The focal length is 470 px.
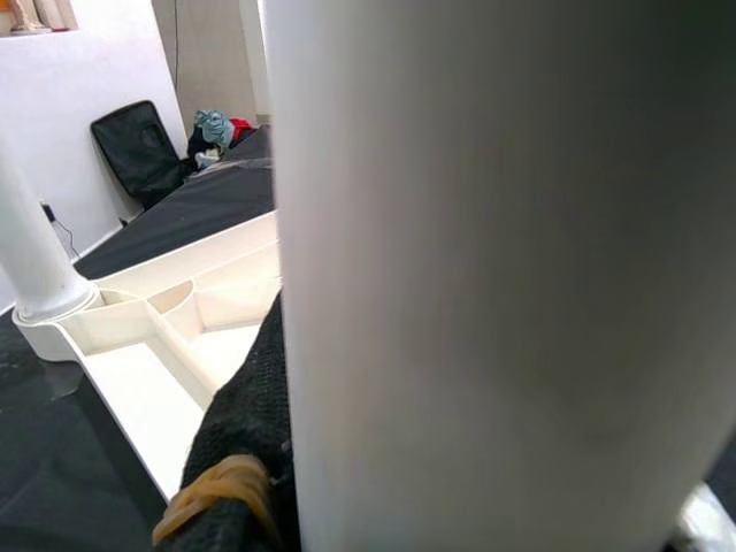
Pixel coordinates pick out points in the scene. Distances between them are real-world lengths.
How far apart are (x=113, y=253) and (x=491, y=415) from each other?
0.464 metres

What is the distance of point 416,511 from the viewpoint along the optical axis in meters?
0.063

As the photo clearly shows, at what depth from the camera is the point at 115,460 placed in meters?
0.252

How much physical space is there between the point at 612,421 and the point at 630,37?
0.134 feet

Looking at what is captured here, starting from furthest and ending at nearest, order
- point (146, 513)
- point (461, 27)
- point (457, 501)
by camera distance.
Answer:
point (146, 513) > point (457, 501) > point (461, 27)

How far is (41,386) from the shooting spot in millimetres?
298

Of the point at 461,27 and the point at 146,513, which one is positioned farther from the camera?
the point at 146,513

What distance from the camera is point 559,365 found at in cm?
5.1

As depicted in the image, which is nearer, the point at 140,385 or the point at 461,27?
the point at 461,27

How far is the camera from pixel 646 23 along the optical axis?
3.6 centimetres

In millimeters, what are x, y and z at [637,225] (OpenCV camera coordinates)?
(25, -4, 43)

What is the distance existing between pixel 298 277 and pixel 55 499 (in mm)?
258

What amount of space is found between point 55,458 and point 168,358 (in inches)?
2.99

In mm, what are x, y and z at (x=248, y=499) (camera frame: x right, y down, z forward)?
(-16, 31, 63)

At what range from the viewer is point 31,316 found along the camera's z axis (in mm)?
308

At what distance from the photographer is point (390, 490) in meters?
0.062

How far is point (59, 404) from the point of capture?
0.937 feet

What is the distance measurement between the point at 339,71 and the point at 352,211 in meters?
0.013

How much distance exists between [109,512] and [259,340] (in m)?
0.215

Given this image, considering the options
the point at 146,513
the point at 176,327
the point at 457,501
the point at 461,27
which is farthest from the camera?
the point at 176,327

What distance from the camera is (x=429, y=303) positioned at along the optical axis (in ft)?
0.162

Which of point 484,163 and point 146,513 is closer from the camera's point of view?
point 484,163

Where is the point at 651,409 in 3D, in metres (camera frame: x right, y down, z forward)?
(0.033, 0.016, 0.054)
